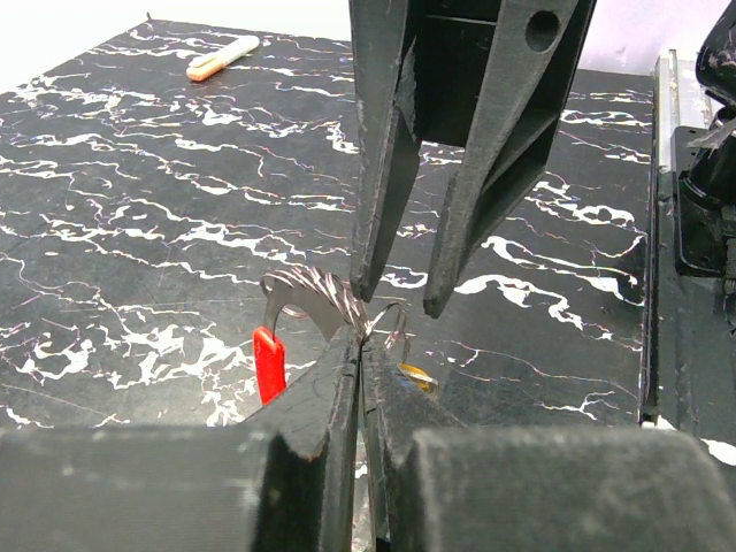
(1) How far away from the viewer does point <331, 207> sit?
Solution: 40.0 cm
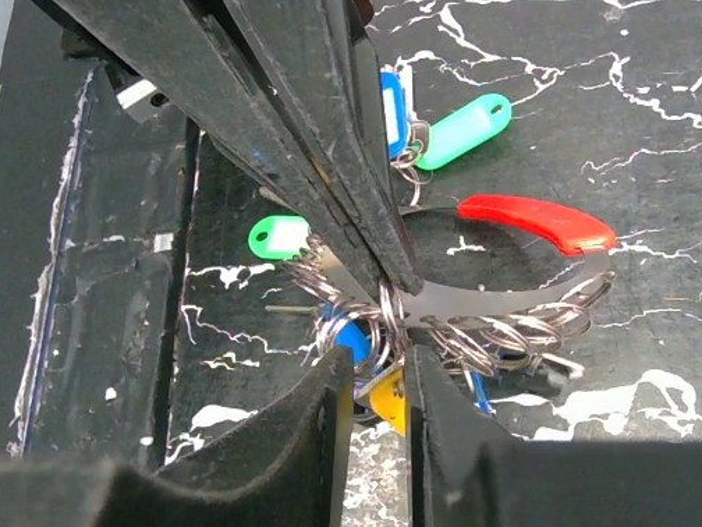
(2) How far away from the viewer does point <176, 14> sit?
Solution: 11.8 cm
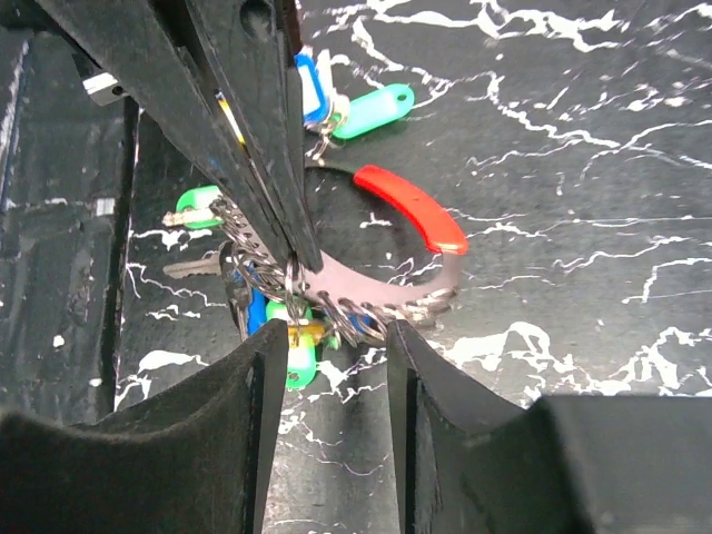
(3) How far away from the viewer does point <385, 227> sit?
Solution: 25.4 cm
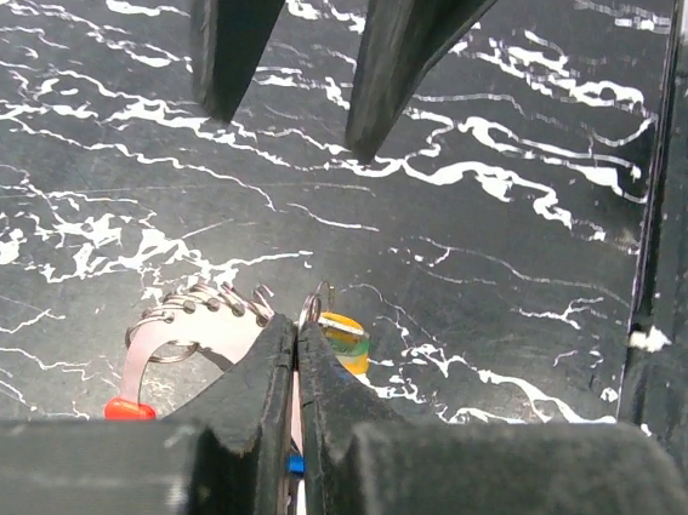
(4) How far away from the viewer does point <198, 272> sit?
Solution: 27.1 cm
